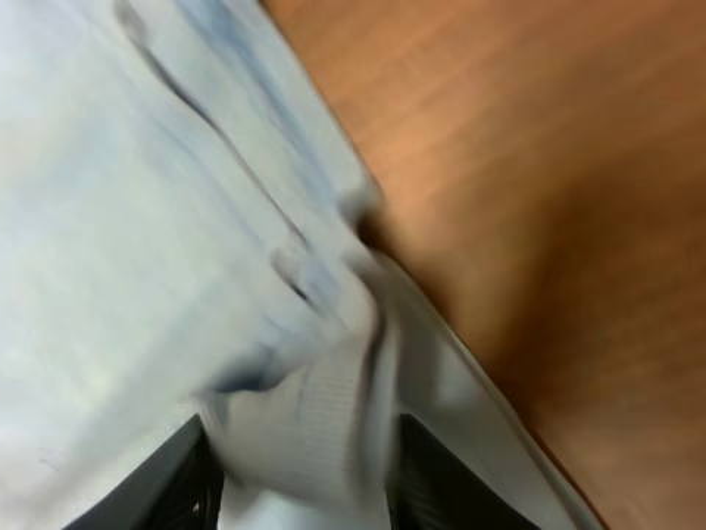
closest to lens, the surface at (156, 81) or the surface at (3, 448): surface at (156, 81)
the surface at (290, 256) depth (mm): 113
closer to viewer the surface at (50, 200) vs the surface at (661, 401): surface at (661, 401)
depth at the surface at (393, 274) (mm): 109
